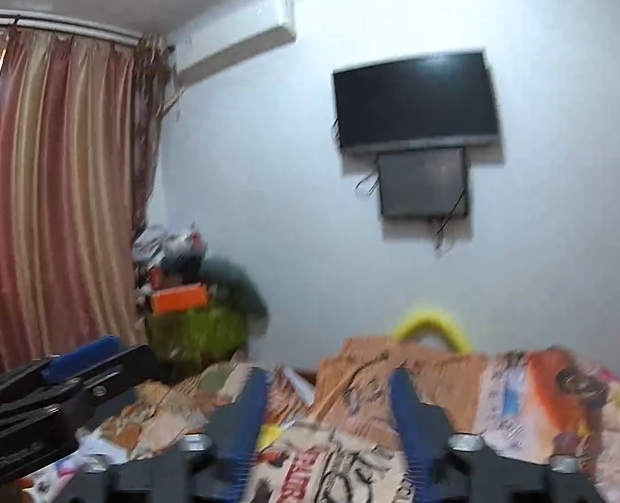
Question: Judging from the image, how far is the point at <519, 198> from the point at <364, 243>, in cm? Round it.
Answer: 75 cm

Question: how far is the point at <303, 160> from the point at <364, 58> in real life
Measure in cm. Round it.
Answer: 62 cm

Question: camera to the point at <78, 342> distance pls
Measure in cm. Round it.
Answer: 148 cm

Question: What's the spatial distance between the point at <78, 342> and the point at <123, 249>, in cm? Round it.
Answer: 59 cm

Question: Between the point at <364, 243> and the point at <519, 198>, what's closest to the camera?
Answer: the point at <519, 198>

